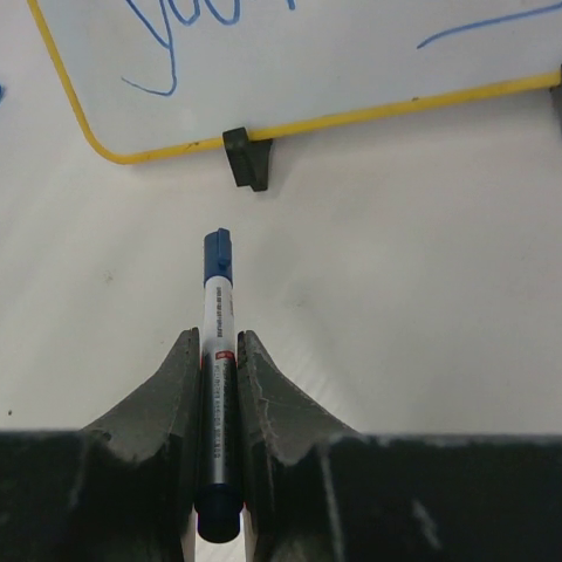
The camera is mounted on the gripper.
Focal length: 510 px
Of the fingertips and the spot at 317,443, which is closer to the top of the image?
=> the fingertips
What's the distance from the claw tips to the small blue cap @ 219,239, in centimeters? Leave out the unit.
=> 6.5
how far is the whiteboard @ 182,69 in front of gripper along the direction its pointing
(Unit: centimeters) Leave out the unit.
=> 17.9
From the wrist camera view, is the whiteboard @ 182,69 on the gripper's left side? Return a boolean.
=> true
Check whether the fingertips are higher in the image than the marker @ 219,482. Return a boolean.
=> true
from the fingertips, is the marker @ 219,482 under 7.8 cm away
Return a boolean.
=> true
